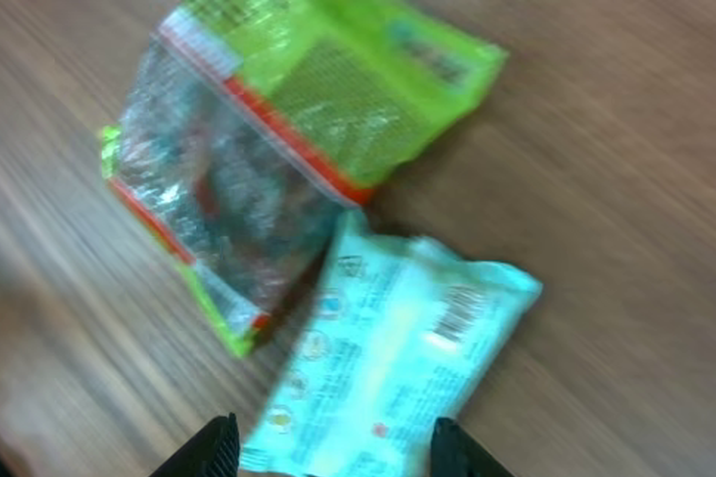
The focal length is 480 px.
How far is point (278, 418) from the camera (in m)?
0.20
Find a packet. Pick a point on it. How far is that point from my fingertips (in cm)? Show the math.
Where the fingertips would meet: at (332, 440), depth ≈ 9.5 cm
Packet: at (418, 309), depth ≈ 18.8 cm
Forward = object depth - fingertip depth = 18.8 - 9.5 = 9.3 cm
Right of the fingertips ≈ 3.4 cm
Down from the fingertips ≈ -1.7 cm
Total distance = sqrt(forward^2 + right^2 + down^2) = sqrt(9.3^2 + 3.4^2 + (-1.7)^2) = 10.0 cm
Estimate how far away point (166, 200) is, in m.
0.22
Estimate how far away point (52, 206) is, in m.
0.28
